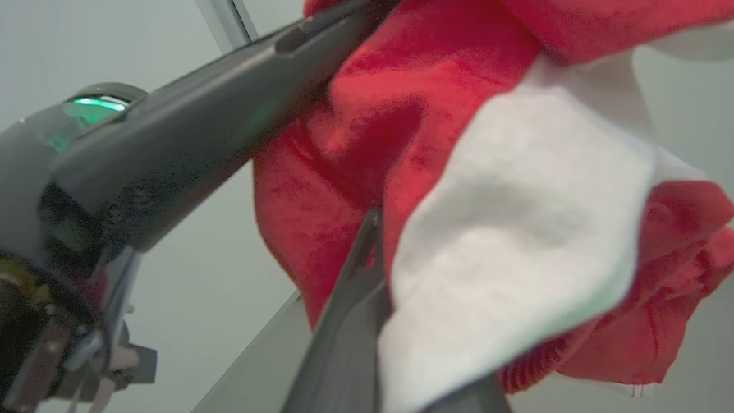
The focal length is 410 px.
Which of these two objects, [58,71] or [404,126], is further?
[58,71]

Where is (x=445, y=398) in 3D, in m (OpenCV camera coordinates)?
(0.012, 0.029, 0.062)

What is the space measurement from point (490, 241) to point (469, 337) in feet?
0.060

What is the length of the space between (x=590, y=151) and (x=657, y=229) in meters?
0.047

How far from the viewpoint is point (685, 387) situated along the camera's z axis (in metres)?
0.505

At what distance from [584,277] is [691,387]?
24.34 inches

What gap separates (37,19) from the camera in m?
0.513

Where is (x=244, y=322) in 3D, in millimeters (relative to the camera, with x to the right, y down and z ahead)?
(-230, 218, 775)

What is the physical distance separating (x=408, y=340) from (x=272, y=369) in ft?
2.725

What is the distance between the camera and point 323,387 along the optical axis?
63mm

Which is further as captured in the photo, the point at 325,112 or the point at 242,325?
the point at 242,325

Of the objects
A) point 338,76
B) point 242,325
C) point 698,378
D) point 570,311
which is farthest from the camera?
point 242,325

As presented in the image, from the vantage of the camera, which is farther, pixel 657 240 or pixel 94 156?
pixel 657 240

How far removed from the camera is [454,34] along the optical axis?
84 mm

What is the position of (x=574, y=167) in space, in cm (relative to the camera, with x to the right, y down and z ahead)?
(3.9, -0.7, 7.4)

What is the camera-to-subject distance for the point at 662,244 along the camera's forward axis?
0.104 meters

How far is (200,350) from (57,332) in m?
0.700

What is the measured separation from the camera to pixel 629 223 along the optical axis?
0.072 m

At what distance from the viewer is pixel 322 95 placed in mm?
100

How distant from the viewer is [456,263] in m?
0.077

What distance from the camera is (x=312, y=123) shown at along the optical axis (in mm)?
101

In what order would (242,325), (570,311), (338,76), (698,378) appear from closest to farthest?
(570,311), (338,76), (698,378), (242,325)

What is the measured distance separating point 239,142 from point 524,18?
66mm
